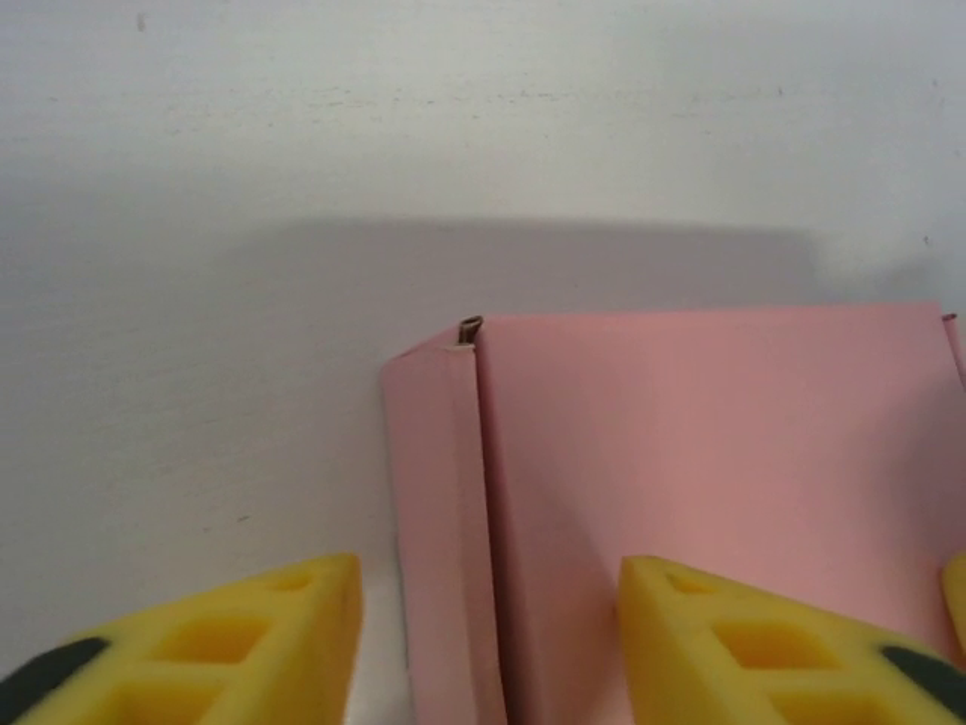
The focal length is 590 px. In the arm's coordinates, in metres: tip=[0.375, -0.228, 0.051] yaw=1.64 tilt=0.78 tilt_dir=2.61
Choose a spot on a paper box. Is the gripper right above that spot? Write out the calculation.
Paper box: pixel (773, 449)
Spot straight below the gripper: (490, 582)
Offset right in the picture ≈ 0.057 m
Offset up in the picture ≈ 0.021 m
Picture right, in the arm's axes = (cos(yaw), sin(yaw)) = (cos(1.64), sin(1.64)) = (-0.069, 0.998)
Picture up, in the arm's axes = (-sin(yaw), cos(yaw)) = (-0.998, -0.069)
Move = offset right × picture right + offset up × picture up = 0.057 × (-0.069, 0.998) + 0.021 × (-0.998, -0.069) = (-0.025, 0.055) m
Target = tip + move = (0.375, -0.228) + (-0.025, 0.055) = (0.350, -0.173) m
Distance to move = √((-0.025)² + 0.055²) = 0.060 m
Lined up (within 0.02 m)? 0.060 ≥ 0.02, so no
